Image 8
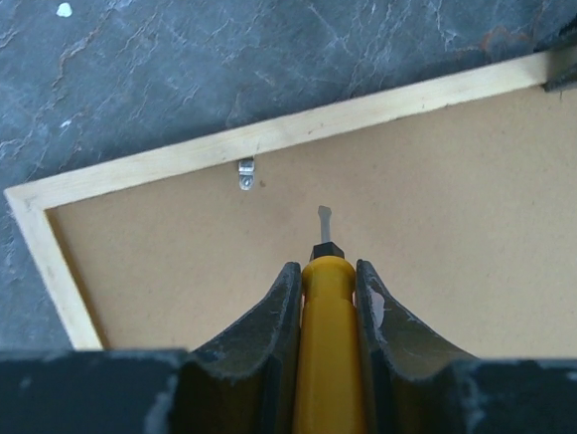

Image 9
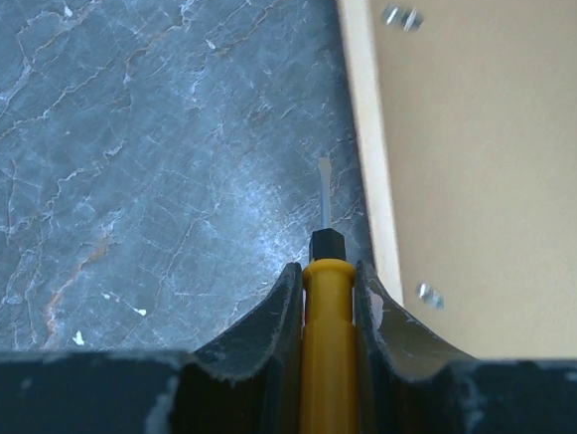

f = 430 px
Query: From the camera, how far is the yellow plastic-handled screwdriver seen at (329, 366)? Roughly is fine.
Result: about 106 millimeters
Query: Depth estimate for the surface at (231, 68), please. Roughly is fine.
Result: about 258 millimeters
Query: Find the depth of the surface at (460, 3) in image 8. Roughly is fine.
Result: about 214 millimeters
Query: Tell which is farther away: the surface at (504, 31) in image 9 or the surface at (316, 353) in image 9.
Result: the surface at (504, 31) in image 9
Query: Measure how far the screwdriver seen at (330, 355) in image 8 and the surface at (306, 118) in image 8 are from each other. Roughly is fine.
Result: about 156 millimeters
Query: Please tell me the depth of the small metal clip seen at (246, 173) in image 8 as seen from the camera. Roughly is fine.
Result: about 230 millimeters
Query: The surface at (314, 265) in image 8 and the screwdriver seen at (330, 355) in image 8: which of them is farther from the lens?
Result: the surface at (314, 265) in image 8
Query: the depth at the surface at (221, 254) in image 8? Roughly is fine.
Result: about 243 millimeters
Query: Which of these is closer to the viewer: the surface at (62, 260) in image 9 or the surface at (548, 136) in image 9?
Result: the surface at (548, 136) in image 9
